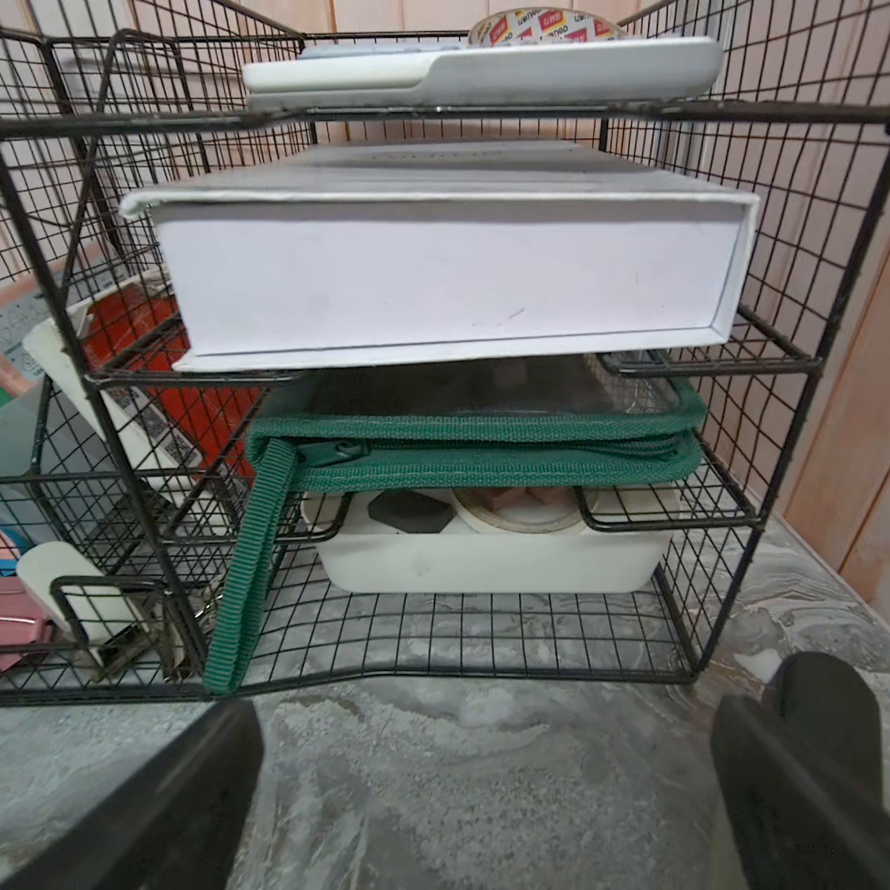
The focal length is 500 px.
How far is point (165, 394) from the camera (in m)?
0.27
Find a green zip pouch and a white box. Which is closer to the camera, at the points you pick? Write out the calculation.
Green zip pouch: pixel (501, 421), depth ≈ 18.4 cm
White box: pixel (403, 251), depth ≈ 14.0 cm
Comparison: 14.0 < 18.4
Closer: white box
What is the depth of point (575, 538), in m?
0.23
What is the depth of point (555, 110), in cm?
16.4
